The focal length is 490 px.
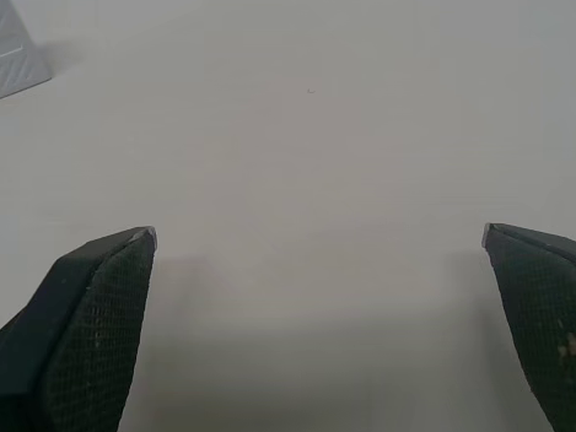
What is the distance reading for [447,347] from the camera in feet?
0.347

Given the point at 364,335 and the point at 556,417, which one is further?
the point at 364,335

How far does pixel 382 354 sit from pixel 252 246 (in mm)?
41

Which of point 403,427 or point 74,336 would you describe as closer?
point 74,336

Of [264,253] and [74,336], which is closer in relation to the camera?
[74,336]

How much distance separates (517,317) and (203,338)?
6.5 cm

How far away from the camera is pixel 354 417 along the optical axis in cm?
10.1

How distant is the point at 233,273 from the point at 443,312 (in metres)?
0.050

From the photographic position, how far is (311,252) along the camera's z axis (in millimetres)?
122

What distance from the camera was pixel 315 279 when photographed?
118 mm

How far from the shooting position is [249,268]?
0.394 ft

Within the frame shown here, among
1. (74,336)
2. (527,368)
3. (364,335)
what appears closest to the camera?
(74,336)

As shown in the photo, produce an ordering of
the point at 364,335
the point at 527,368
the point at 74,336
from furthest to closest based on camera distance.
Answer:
the point at 364,335 → the point at 527,368 → the point at 74,336

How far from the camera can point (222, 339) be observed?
0.109 m

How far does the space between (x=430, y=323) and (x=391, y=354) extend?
11 mm

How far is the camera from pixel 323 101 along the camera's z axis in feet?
0.512

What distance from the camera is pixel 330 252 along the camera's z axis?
0.399 feet

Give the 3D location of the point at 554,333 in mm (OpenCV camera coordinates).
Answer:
(42, 18, 77)

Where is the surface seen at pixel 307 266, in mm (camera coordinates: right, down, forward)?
(5, 12, 120)

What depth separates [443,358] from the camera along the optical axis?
0.343 feet

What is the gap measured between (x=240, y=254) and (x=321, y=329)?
0.090 ft

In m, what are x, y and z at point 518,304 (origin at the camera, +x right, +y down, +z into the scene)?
(0.042, 0.016, 0.088)
